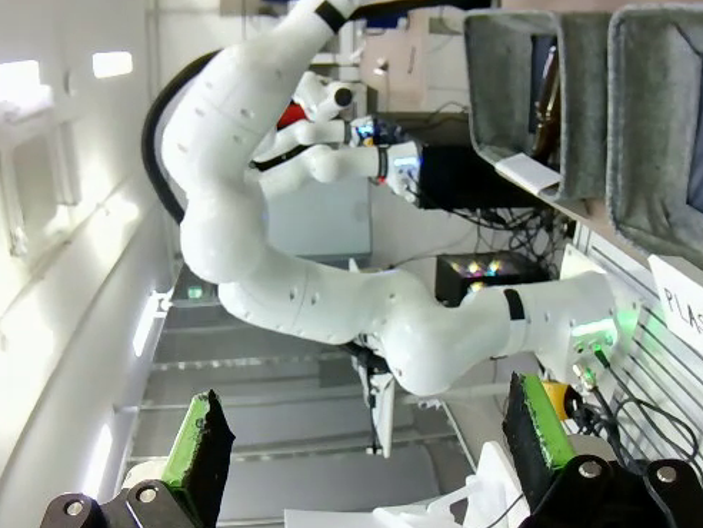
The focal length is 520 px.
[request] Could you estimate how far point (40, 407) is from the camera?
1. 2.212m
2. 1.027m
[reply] 1
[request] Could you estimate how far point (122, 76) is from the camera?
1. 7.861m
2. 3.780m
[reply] 2
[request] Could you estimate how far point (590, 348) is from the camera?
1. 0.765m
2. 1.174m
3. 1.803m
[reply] 1
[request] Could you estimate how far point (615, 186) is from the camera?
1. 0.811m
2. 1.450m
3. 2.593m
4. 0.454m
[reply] 4
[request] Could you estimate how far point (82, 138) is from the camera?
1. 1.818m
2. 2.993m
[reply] 2
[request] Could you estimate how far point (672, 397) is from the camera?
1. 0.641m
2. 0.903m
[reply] 1
